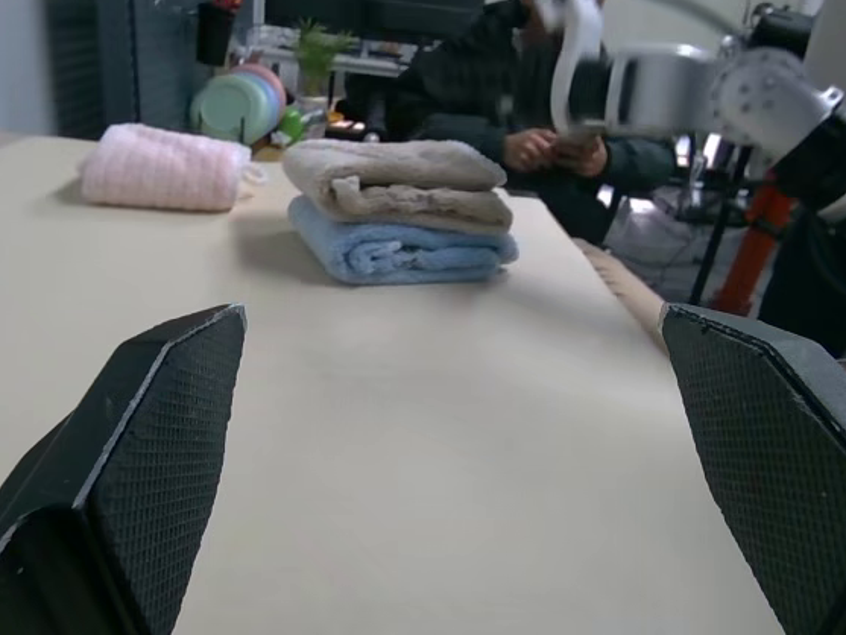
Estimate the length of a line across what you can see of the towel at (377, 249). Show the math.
Real size ~ 15.4 cm
Edge pixels: (301, 235), (498, 272)
Apparent size = sqrt((498 - 301)**2 + (272 - 235)**2) = 200 px
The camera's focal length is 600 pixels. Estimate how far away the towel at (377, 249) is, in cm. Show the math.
Distance from the camera = focal length * real size / apparent size = 600 * 15.4 / 200 = 46.2 cm
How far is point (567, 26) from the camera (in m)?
0.386
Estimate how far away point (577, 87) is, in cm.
39.4
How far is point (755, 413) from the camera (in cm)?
7.4
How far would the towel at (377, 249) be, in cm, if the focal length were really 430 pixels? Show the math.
Distance from the camera = focal length * real size / apparent size = 430 * 15.4 / 200 = 33.1 cm
